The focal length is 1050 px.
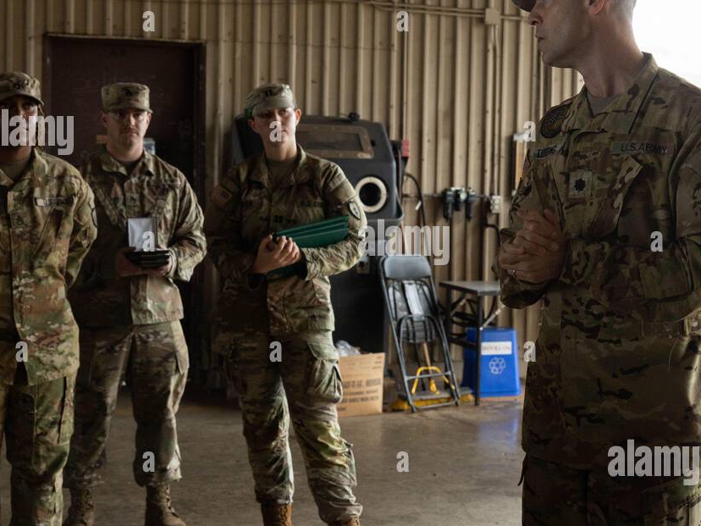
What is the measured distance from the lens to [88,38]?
23.9 ft

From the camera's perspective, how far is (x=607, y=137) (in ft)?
7.21

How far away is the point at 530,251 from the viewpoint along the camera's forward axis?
7.07 ft

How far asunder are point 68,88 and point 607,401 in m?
5.89

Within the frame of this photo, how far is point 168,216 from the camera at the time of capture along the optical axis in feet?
14.6

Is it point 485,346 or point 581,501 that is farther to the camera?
point 485,346

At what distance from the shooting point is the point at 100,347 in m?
4.28

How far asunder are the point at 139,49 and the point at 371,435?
10.6 ft

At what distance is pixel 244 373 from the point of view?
3883 mm

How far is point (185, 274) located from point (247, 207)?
57 cm

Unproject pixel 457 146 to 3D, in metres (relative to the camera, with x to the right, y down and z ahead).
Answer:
(0.84, -0.91, 8.16)

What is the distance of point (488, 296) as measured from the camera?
26.8ft

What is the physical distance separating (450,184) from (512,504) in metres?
3.66

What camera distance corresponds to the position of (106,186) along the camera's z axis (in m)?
4.37

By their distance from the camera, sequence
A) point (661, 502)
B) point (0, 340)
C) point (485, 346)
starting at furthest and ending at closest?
point (485, 346)
point (0, 340)
point (661, 502)

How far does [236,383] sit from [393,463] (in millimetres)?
2028

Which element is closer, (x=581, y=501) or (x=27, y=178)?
(x=581, y=501)

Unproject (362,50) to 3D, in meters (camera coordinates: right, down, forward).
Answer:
(0.09, -1.59, 7.90)

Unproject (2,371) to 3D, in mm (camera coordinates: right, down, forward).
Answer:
(-1130, 354, 3466)

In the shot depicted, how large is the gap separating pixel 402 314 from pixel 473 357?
75 centimetres

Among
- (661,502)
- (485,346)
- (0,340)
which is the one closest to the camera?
(661,502)

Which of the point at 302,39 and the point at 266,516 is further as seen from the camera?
the point at 302,39

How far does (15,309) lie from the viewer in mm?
3464
